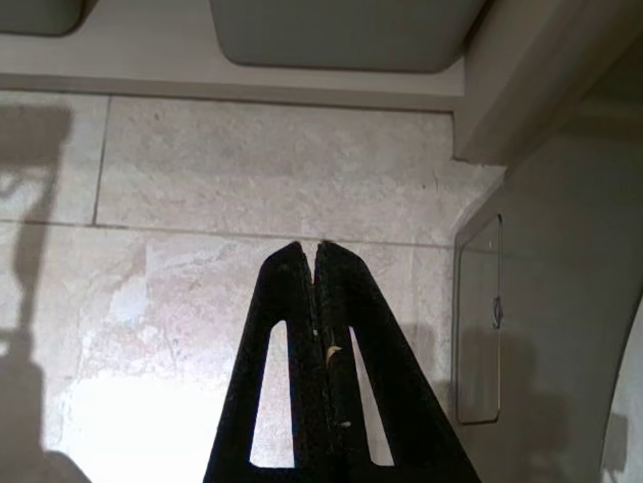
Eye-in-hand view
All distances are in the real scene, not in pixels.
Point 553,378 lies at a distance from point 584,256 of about 7 centimeters.
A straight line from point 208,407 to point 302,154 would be 26 centimeters long.
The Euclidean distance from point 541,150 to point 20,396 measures 48 centimeters.
